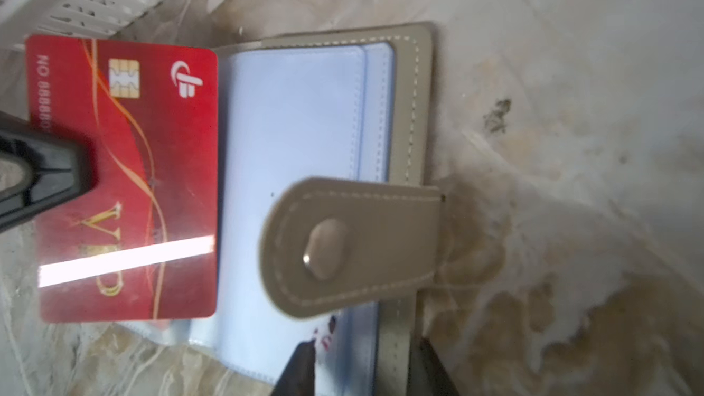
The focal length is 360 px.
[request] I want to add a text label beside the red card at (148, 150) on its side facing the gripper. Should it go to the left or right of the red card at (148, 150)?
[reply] right
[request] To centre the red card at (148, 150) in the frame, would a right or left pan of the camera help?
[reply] left
